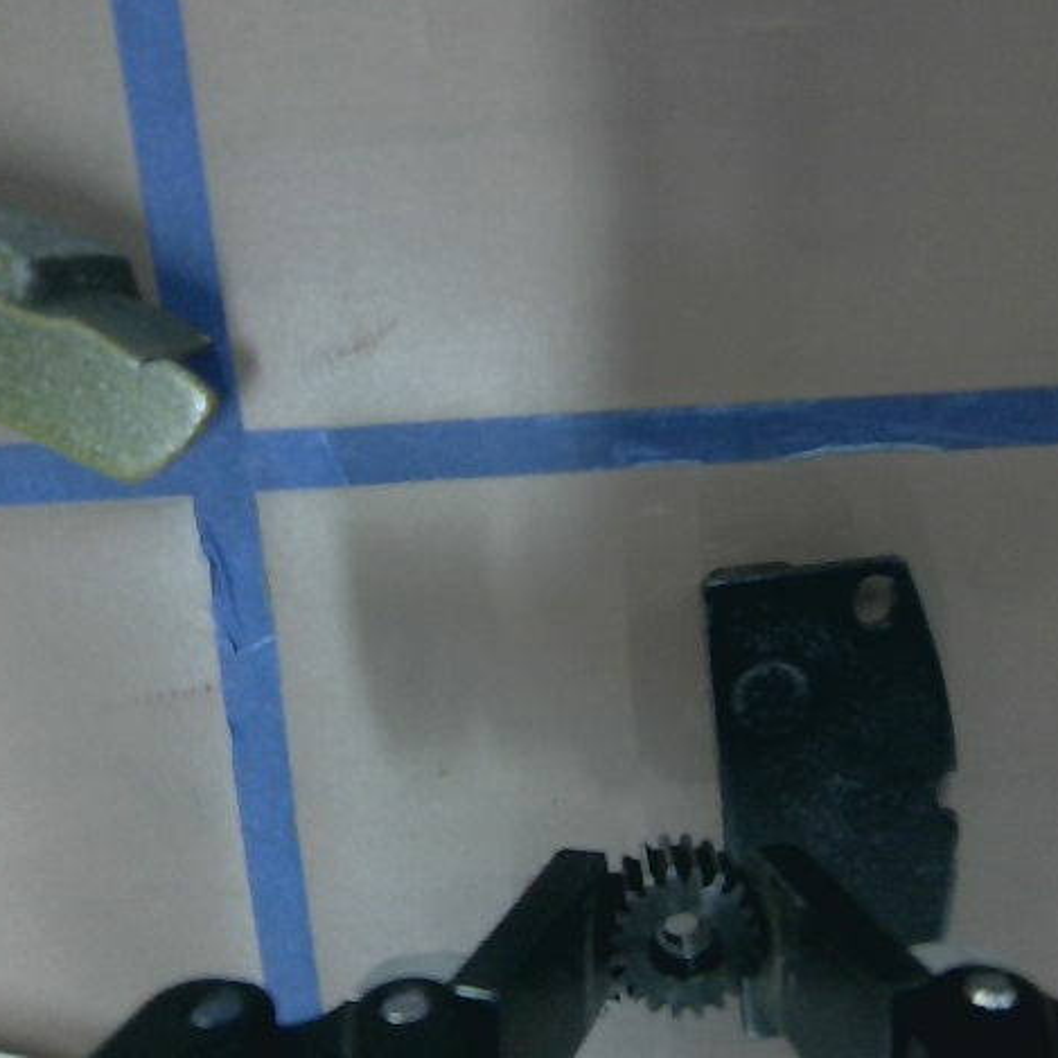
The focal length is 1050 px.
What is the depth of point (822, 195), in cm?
16.6
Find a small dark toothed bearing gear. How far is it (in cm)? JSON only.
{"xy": [673, 876], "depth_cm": 14.3}
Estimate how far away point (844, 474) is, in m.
0.18
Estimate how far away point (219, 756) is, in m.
0.18
